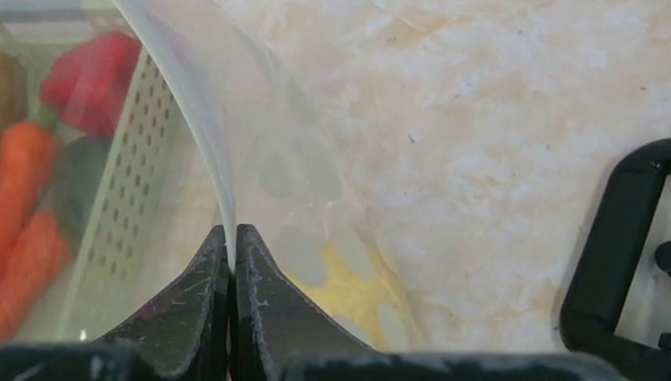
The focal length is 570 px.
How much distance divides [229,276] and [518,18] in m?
0.367

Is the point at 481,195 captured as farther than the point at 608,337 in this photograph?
Yes

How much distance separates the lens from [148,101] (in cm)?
35.5

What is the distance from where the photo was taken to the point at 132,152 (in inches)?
13.43

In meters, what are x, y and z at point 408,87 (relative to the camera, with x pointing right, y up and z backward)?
(0.050, 0.073, -0.406)

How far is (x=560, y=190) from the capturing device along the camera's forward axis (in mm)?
365

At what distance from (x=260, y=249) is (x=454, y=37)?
333 millimetres

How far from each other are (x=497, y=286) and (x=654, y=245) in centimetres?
8.7

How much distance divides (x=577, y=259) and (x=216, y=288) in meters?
0.295

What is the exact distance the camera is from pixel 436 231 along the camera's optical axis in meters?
0.364

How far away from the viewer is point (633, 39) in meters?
0.399

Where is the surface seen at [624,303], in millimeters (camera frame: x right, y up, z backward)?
(146, -57, -317)

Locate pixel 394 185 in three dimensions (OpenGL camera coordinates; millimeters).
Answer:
(37, 4, -379)

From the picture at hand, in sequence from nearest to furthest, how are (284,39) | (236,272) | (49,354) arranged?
(49,354) → (236,272) → (284,39)

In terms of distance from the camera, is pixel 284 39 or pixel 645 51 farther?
pixel 284 39

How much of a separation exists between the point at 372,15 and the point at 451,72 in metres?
0.079

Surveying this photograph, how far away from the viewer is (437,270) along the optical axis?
1.164ft

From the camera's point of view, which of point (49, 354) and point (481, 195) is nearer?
point (49, 354)

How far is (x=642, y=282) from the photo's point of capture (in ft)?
1.105

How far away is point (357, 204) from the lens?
373 millimetres

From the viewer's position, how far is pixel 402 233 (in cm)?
36.6

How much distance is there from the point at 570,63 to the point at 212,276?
1.173 feet

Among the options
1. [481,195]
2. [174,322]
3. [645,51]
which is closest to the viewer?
[174,322]
